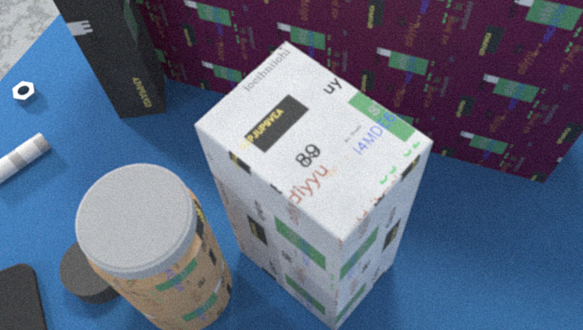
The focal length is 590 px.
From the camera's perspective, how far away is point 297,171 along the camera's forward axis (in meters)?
0.25

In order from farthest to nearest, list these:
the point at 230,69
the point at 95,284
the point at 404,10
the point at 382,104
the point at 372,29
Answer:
1. the point at 230,69
2. the point at 382,104
3. the point at 95,284
4. the point at 372,29
5. the point at 404,10

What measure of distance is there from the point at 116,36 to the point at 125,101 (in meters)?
0.07

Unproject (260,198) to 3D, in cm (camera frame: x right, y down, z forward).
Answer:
(-1.5, 1.6, 27.9)

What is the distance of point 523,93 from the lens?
1.163 feet

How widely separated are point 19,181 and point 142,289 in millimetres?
212

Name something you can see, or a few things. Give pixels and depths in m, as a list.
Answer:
- jar [154,247]: 0.282 m
- battery [16,160]: 0.447 m
- box [313,179]: 0.252 m
- nut [24,89]: 0.488 m

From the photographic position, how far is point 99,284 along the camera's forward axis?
0.39m

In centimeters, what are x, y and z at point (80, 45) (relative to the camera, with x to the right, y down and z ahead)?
(-13.9, -7.9, 39.3)

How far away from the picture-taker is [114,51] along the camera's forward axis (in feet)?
1.32

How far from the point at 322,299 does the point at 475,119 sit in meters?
0.16

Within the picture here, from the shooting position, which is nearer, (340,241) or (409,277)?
(340,241)

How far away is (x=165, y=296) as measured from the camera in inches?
12.27

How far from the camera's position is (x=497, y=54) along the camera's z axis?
0.33 meters

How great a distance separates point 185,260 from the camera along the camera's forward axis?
11.71 inches

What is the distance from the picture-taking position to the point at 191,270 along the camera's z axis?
30.7cm

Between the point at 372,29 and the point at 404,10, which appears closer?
the point at 404,10

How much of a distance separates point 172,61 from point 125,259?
0.731 feet
